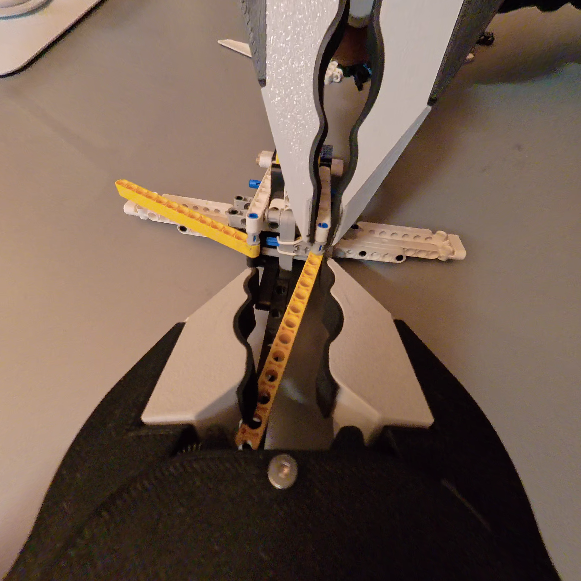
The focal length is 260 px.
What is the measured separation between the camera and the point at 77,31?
27.1 centimetres

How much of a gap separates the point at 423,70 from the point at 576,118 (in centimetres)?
28.5

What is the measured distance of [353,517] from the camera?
0.044 m

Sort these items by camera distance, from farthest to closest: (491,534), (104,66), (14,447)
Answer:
(104,66) → (14,447) → (491,534)

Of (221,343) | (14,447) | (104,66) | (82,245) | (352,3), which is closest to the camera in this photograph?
(221,343)

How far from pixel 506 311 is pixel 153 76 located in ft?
1.184

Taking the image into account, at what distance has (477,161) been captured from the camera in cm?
22.3

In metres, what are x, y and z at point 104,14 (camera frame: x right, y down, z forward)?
(-0.202, -0.299, 0.284)

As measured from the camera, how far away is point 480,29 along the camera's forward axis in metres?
0.084

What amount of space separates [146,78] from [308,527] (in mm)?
348

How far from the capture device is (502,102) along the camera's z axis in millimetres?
252

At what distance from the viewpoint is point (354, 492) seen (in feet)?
0.153

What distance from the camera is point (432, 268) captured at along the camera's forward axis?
184 mm

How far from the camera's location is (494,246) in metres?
0.193

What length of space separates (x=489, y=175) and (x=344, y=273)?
19.2 cm

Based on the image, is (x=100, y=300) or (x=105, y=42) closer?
(x=100, y=300)

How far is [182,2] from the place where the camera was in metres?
0.297

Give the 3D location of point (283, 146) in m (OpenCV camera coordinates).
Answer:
(-0.003, -0.059, 0.106)

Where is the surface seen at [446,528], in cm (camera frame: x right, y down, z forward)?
(2.6, 4.0, 4.2)

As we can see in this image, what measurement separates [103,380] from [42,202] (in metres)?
0.149

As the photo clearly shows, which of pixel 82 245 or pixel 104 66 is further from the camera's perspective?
pixel 104 66

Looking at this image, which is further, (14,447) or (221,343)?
(14,447)

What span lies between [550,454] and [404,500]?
0.549ft
